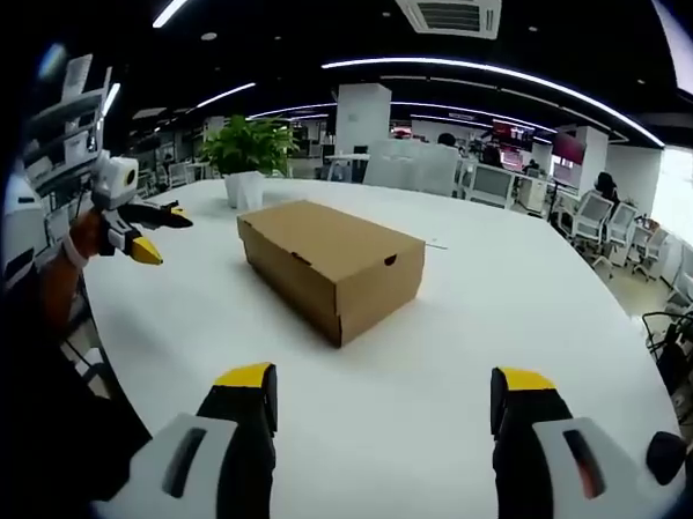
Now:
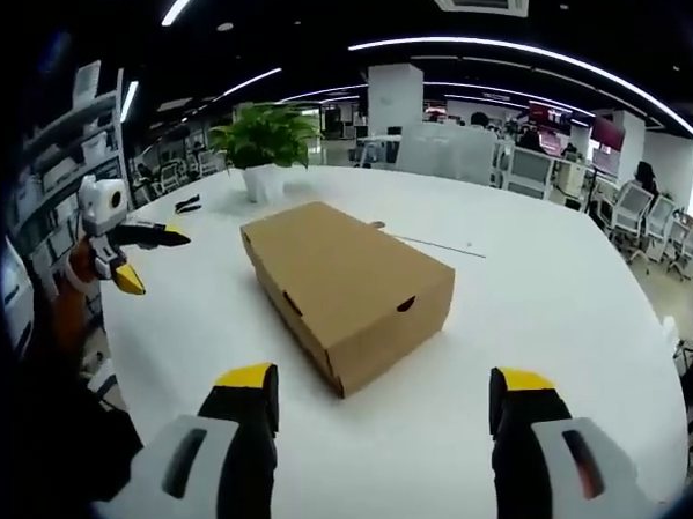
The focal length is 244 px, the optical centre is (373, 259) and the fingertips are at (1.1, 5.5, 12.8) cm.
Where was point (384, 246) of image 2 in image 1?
[365, 226]
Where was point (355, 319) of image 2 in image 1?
[354, 266]
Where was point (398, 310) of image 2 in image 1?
[385, 263]
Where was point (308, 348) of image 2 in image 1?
[305, 307]
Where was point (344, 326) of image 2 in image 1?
[346, 268]
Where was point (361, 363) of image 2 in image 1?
[357, 308]
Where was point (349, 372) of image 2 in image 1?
[349, 314]
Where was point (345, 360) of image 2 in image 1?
[347, 299]
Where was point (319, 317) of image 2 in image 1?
[325, 263]
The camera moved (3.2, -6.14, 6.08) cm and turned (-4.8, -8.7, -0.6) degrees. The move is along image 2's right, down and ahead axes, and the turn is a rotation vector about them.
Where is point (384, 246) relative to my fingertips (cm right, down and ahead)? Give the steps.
In image 1: (365, 226)
Lens distortion: small
With the camera's turn undone = (365, 226) rotated by (4.8, 8.7, 0.6) degrees = (403, 205)
Shift in y = 205 - 246 = -41 px
Pixels from centre = 205 - 259 = -54 px
Depth = (focal length × move down - pixels from centre × move ahead) / shift = (244 × (-6.14) - (-54) × 6.08) / (-41) = (-1498.16 - (-328.32)) / (-41) = -1169.84 / (-41) = 28.5 cm
Right of the camera = (x - centre x) × depth / focal length = (384 - 373) × 28.5 / 244 = 1.3 cm
Down from the camera = (y - centre y) × depth / focal length = (246 - 259) × 28.5 / 244 = -1.5 cm
Offset = (right, down, depth) - fingertips = (1.3, -1.5, 28.5) - (1.1, 5.5, 12.8) = (0.2, -7.0, 15.7) cm
If I closed now, would that point be between the fingertips? no
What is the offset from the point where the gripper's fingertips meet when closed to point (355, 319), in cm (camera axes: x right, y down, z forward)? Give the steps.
In image 1: (354, 266)
Lens distortion: small
With the camera's turn undone = (354, 266) rotated by (4.8, 8.7, 0.6) degrees = (391, 245)
Shift in y = 245 - 319 = -74 px
Pixels from centre = 245 - 259 = -14 px
Depth = (focal length × move down - pixels from centre × move ahead) / shift = (244 × (-6.14) - (-14) × 6.08) / (-74) = (-1498.16 - (-85.12)) / (-74) = -1413.04 / (-74) = 19.1 cm
Right of the camera = (x - centre x) × depth / focal length = (355 - 373) × 19.1 / 244 = -1.4 cm
Down from the camera = (y - centre y) × depth / focal length = (319 - 259) × 19.1 / 244 = 4.7 cm
Offset = (right, down, depth) - fingertips = (-1.4, 4.7, 19.1) - (1.1, 5.5, 12.8) = (-2.5, -0.8, 6.3) cm
If I closed now, would that point be between the fingertips? no
